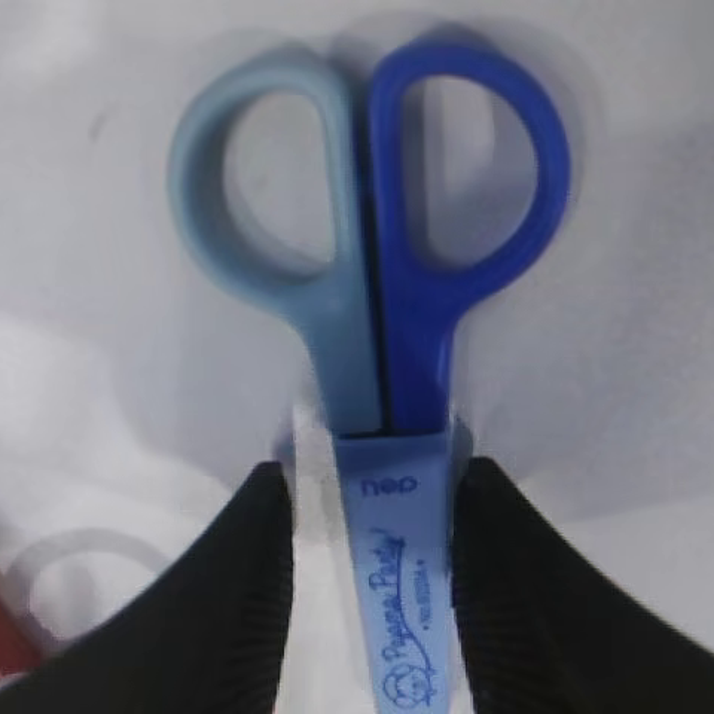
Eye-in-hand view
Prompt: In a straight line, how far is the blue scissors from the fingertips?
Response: About 3.0 centimetres.

